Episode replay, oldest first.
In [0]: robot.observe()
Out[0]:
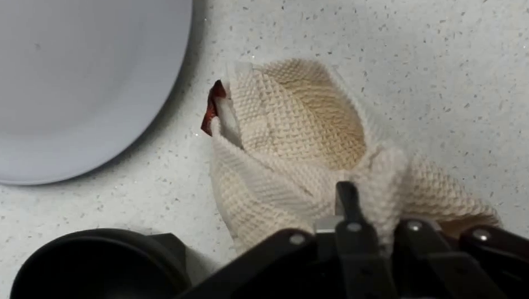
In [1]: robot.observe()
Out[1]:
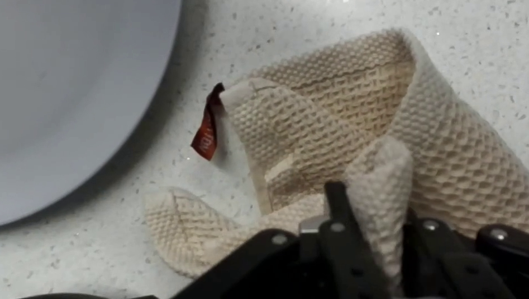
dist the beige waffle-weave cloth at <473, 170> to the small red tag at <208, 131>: 12.5 centimeters.
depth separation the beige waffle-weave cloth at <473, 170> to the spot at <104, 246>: 7.6 centimeters.
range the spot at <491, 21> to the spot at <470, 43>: 1.5 centimeters.
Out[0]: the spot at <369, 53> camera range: 27.1 centimeters.
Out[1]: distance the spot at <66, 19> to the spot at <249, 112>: 11.1 centimeters.
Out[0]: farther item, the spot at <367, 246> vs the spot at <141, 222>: The spot at <141, 222>.
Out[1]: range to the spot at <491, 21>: 20.3 centimeters.
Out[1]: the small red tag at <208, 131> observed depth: 21.1 centimeters.
